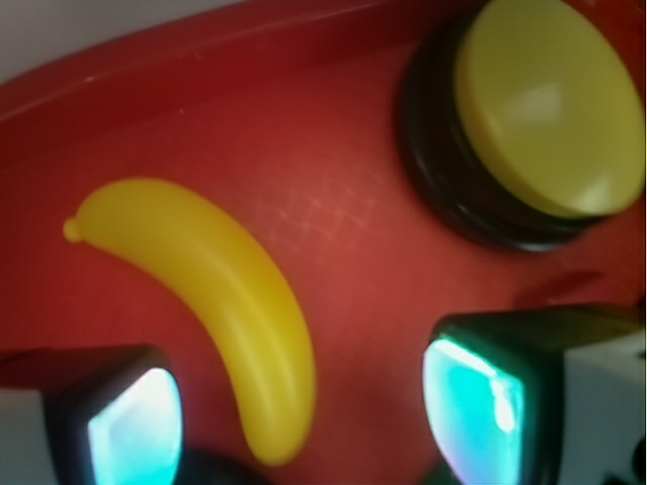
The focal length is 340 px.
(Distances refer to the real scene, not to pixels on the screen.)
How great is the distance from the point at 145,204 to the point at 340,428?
0.091 m

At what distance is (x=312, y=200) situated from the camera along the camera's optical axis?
0.110 metres

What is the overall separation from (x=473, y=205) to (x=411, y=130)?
0.030 metres

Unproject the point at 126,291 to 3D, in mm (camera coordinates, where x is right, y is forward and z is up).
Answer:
(-56, 102, -14)

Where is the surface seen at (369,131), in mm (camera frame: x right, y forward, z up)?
(21, 113, 39)

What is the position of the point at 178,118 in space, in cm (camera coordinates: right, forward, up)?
(-4.2, 10.7, 4.2)

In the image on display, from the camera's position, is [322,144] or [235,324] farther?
[322,144]

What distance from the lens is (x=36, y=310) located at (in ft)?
0.321

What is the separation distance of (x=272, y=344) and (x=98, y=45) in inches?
3.86

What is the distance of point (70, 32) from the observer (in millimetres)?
84

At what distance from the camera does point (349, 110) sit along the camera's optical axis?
113 mm

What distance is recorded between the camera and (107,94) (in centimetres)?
9.4

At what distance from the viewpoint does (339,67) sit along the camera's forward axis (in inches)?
4.47

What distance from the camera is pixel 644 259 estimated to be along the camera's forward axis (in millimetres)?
124

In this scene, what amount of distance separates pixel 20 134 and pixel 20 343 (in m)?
0.064

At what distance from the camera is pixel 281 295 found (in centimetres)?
9.2

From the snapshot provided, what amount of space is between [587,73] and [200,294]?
0.421 feet

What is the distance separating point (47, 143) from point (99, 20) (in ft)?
0.137

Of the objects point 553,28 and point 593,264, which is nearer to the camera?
point 553,28

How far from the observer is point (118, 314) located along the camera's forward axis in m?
0.101

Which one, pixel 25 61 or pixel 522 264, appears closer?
pixel 25 61
